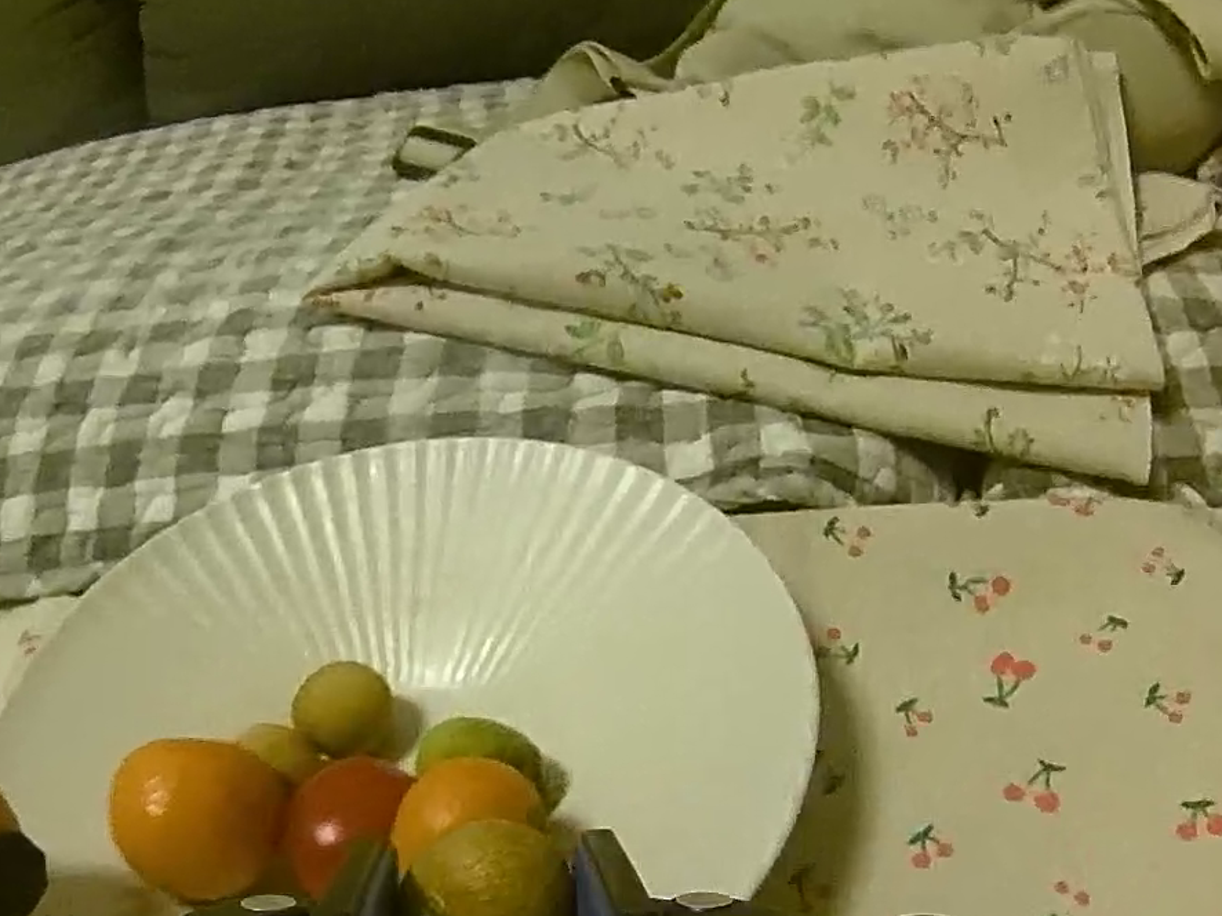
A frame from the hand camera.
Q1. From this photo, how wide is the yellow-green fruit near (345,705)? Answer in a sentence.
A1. Edge to edge, the yellow-green fruit near (345,705) spans 0.026 m.

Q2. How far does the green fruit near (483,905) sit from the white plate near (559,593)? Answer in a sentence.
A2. The white plate near (559,593) and the green fruit near (483,905) sit about 0.169 m from each other.

